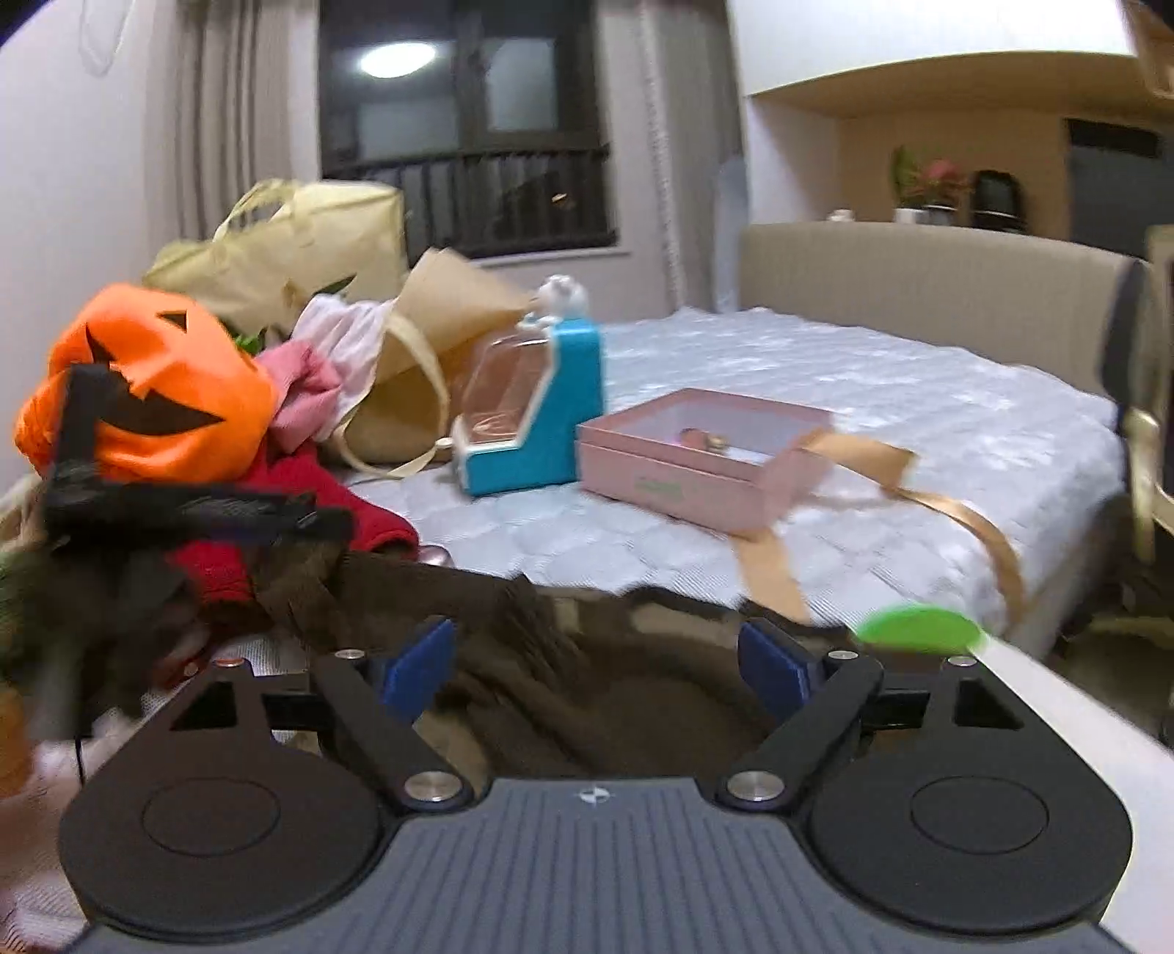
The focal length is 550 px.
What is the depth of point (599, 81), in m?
2.050
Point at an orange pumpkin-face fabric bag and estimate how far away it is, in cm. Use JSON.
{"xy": [193, 405], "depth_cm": 37.0}
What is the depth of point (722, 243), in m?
2.284
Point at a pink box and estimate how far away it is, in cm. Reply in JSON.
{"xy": [633, 459], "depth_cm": 49.8}
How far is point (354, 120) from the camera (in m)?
1.770
